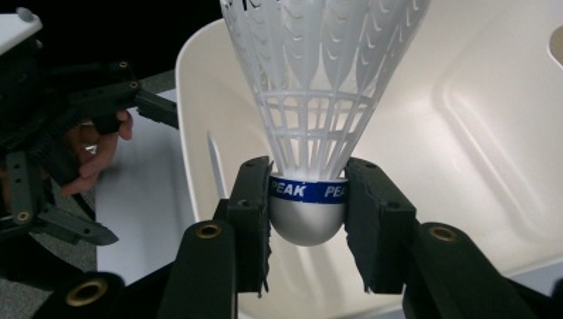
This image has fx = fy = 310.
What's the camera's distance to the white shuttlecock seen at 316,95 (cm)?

7.2 centimetres

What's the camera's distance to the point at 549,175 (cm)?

24.8 centimetres

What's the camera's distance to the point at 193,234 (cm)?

6.7 centimetres

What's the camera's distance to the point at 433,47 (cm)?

27.8 centimetres

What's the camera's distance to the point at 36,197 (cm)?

17.3 centimetres

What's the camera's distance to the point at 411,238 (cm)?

7.0 centimetres

